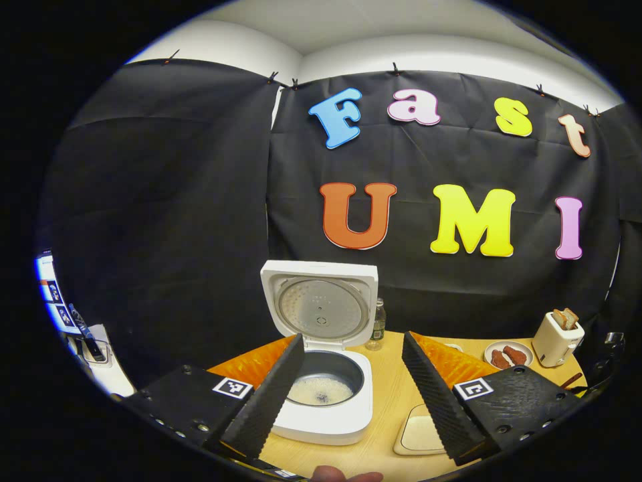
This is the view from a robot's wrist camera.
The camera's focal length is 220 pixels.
Question: Any idea how far the surface at x=234, y=246 is from the surface at x=341, y=331? Tell me briefly.
Answer: I'd say 60.0 centimetres.

Question: Check which of the surface at x=341, y=331 and the surface at x=234, y=246 is farther from the camera. Tell me briefly.
Answer: I think the surface at x=234, y=246.

Question: How far does the surface at x=542, y=219 lie from the point of view of this shot? Tell me briefly.
Answer: I'd say 46.4 centimetres.

Question: Compute the depth of the surface at x=408, y=222 in camera coordinates. Tell me briefly.
Answer: Approximately 73.0 centimetres.

Question: please estimate depth for the surface at x=209, y=283
Tell me briefly.
Answer: Its depth is about 74.4 centimetres.

Question: In this photo, does the surface at x=430, y=187 lie less than 100 centimetres from the point the shot was taken from? True or false?
Answer: true

Question: What's the camera's distance to the surface at x=419, y=308? Tell me briefly.
Answer: 72.9 centimetres from the camera.

